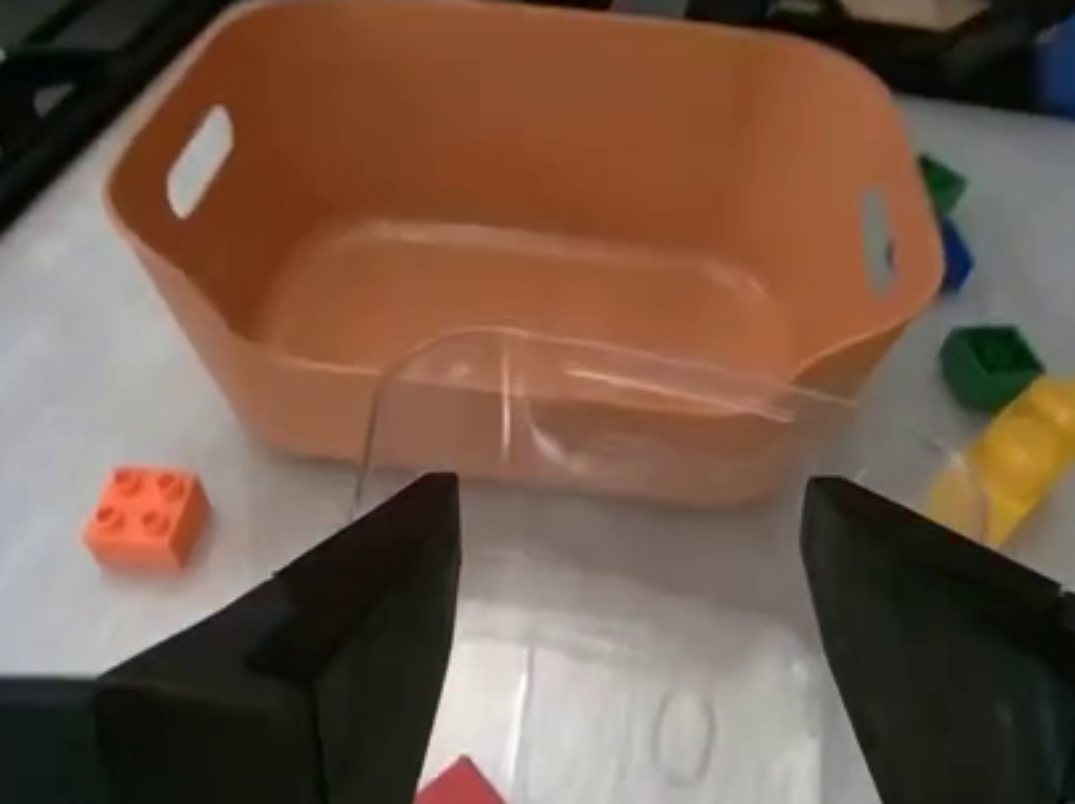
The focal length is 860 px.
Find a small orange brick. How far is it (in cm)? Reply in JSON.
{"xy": [147, 516], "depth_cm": 30.9}
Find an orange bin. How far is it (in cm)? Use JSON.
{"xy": [524, 261], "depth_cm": 43.9}
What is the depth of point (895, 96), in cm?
57.0
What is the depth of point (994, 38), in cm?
54.0
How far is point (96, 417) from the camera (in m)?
0.364
